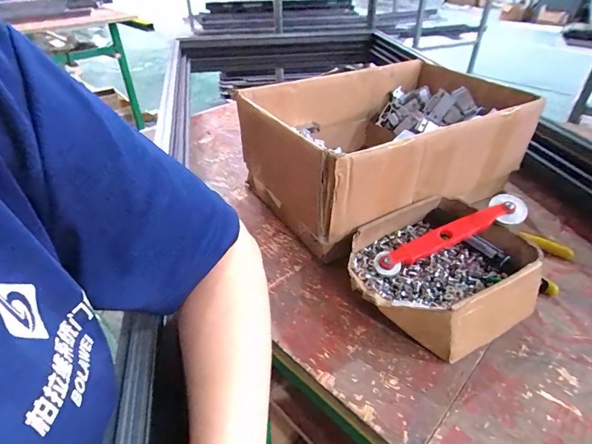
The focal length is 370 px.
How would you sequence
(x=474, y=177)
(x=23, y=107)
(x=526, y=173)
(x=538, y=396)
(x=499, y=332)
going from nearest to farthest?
(x=23, y=107) < (x=538, y=396) < (x=499, y=332) < (x=474, y=177) < (x=526, y=173)

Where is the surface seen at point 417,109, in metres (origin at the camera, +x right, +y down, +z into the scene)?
(0.208, -0.193, 0.634)

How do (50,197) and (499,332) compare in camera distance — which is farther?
(499,332)

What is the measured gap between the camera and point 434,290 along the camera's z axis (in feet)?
1.401

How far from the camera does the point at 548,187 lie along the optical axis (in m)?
0.600

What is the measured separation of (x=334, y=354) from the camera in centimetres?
38.4

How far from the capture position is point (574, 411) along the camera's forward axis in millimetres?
339

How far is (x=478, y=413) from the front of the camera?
13.32 inches

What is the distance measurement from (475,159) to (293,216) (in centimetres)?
26.0

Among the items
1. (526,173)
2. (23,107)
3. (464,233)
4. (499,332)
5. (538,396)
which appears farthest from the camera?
(526,173)

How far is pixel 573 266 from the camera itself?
48.6 centimetres

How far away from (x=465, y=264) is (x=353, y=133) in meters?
0.312

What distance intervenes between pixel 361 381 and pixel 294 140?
0.871 feet

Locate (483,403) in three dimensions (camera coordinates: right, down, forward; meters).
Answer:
(0.175, 0.170, 0.345)

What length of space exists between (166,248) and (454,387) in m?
0.300

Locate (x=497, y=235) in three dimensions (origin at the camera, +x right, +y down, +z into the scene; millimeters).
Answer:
(259, 17, 475)

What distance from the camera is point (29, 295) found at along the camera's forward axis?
15.9 cm

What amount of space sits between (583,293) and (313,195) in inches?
13.69

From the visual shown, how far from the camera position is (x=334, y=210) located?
1.428ft

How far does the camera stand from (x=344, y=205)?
17.35 inches

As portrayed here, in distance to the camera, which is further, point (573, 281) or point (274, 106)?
point (274, 106)

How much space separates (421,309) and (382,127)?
38.9 centimetres

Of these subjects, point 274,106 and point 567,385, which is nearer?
point 567,385
